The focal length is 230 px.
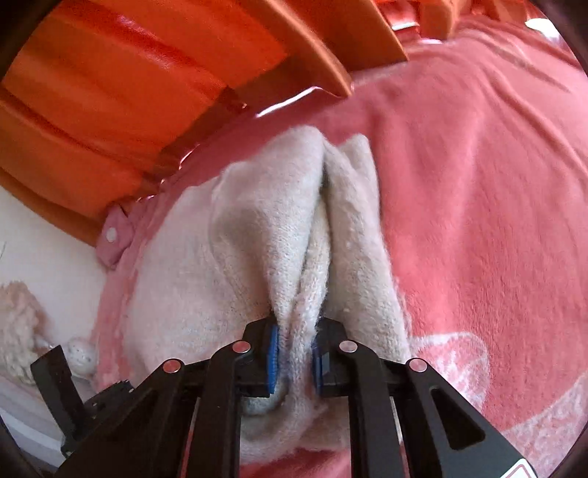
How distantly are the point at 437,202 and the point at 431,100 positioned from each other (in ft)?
0.449

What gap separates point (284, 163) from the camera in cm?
13.1

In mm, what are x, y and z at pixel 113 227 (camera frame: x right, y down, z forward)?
(-546, -66, 521)

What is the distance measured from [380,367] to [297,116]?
318 mm

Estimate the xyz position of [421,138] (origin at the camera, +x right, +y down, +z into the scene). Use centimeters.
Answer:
(10.8, -9.4, 15.5)

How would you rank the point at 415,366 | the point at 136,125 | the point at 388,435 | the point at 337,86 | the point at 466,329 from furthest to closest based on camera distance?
the point at 136,125 → the point at 337,86 → the point at 466,329 → the point at 415,366 → the point at 388,435

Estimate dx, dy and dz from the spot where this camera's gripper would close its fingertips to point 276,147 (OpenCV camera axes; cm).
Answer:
(-1.4, -10.7, 1.7)

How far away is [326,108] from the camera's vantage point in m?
0.253

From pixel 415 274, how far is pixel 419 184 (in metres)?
0.070

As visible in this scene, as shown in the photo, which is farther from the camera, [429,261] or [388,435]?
[429,261]

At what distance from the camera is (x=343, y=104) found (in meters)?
0.238

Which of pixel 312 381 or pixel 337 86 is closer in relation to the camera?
pixel 312 381

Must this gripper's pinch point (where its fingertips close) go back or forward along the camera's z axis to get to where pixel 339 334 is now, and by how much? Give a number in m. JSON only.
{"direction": "back", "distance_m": 0.042}

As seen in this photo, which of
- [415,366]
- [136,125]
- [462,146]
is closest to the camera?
[415,366]

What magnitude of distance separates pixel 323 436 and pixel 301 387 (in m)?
0.033

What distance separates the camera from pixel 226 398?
5.5 cm

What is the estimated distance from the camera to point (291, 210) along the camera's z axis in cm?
11.4

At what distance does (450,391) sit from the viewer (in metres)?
0.052

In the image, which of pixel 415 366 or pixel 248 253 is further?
pixel 248 253

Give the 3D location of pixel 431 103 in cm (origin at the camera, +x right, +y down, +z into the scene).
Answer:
(13.9, -14.8, 16.4)

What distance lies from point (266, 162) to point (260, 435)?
159 mm

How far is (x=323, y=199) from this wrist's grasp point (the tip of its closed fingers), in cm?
6.8

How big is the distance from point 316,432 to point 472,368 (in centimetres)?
8.5

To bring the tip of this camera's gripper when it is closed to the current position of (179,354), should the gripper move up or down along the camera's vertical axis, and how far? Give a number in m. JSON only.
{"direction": "down", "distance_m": 0.027}

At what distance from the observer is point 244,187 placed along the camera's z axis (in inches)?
5.56

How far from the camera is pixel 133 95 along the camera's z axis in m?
0.277

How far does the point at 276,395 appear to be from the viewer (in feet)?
0.276
